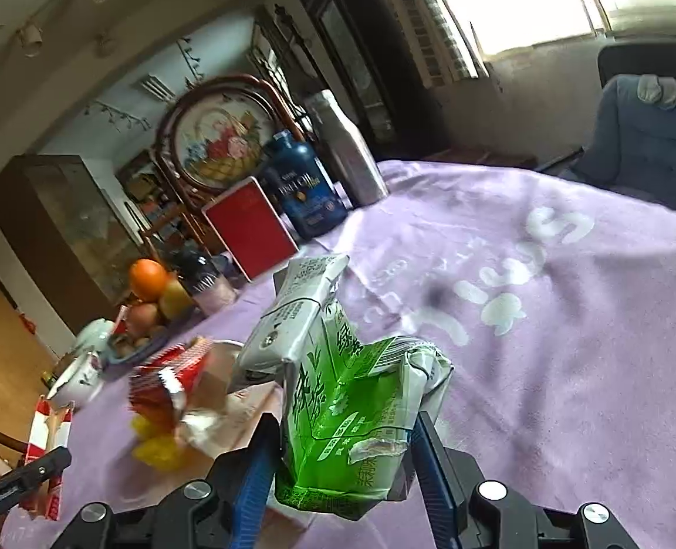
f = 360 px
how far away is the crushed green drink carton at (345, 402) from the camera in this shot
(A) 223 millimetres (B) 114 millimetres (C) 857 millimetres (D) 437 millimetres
B
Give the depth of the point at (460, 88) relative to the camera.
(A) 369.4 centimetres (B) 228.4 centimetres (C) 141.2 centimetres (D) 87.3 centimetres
C
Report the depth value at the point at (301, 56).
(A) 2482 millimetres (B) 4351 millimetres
A
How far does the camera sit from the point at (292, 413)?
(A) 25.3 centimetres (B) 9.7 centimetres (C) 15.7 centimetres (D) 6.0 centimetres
B
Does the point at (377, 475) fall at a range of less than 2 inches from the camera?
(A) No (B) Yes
A
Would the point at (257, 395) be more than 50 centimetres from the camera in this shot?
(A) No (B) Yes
A
